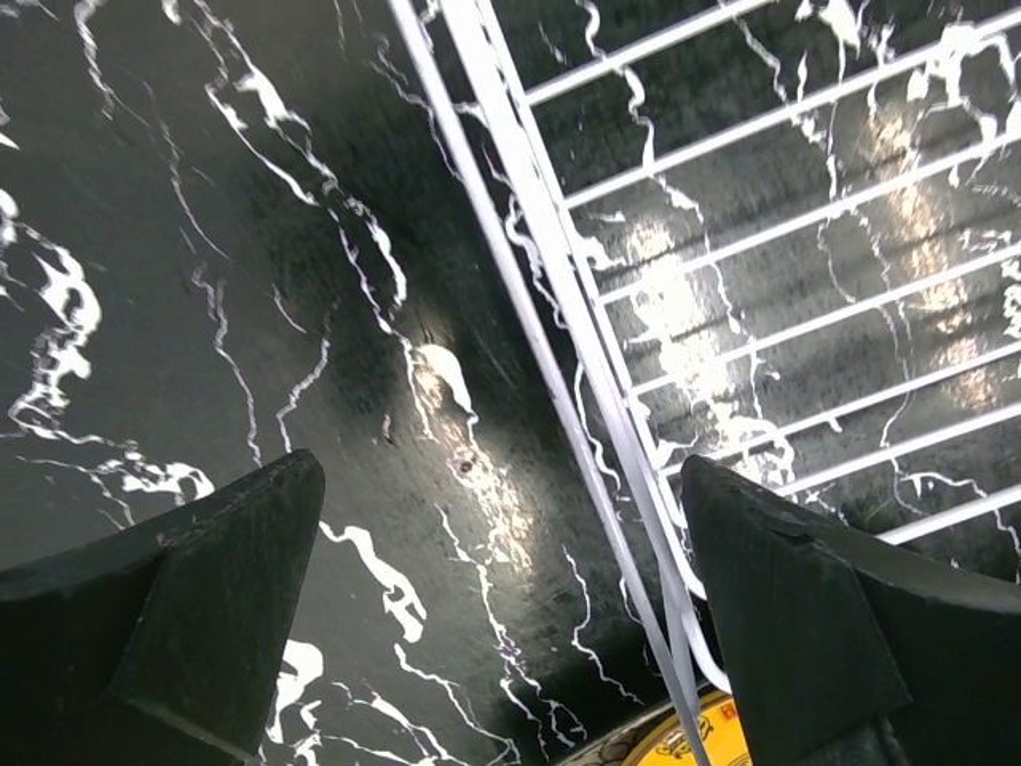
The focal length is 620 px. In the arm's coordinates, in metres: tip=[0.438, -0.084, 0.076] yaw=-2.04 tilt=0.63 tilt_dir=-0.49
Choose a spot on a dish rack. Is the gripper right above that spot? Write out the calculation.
Dish rack: at (571, 259)
Going straight down, the gripper lands at: (504, 402)
Error right in the image ≈ 0.022 m
Error up in the image ≈ 0.048 m
Image right, in the arm's axes = (cos(yaw), sin(yaw)) = (cos(-2.04), sin(-2.04)) = (-0.452, -0.892)
Image up, in the arm's axes = (-sin(yaw), cos(yaw)) = (0.892, -0.452)
Move = error right · image right + error up · image up = 0.022 · (-0.452, -0.892) + 0.048 · (0.892, -0.452) = (0.033, -0.041) m
New position = tip + move = (0.438, -0.084) + (0.033, -0.041) = (0.471, -0.125) m
Length of the move = √(0.033² + (-0.041)²) = 0.053 m
Lined up (within 0.02 m)? 0.053 ≥ 0.02, so no
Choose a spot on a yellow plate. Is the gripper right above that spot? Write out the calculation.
Yellow plate: at (725, 722)
Going straight down, the gripper lands at: (504, 402)
Error right in the image ≈ 0.079 m
Error up in the image ≈ -0.110 m
Image right, in the arm's axes = (cos(yaw), sin(yaw)) = (cos(-2.04), sin(-2.04)) = (-0.452, -0.892)
Image up, in the arm's axes = (-sin(yaw), cos(yaw)) = (0.892, -0.452)
Move = error right · image right + error up · image up = 0.079 · (-0.452, -0.892) + (-0.110) · (0.892, -0.452) = (-0.134, -0.021) m
New position = tip + move = (0.438, -0.084) + (-0.134, -0.021) = (0.304, -0.105) m
Length of the move = √((-0.134)² + (-0.021)²) = 0.136 m
Lined up (within 0.02 m)? 0.136 ≥ 0.02, so no
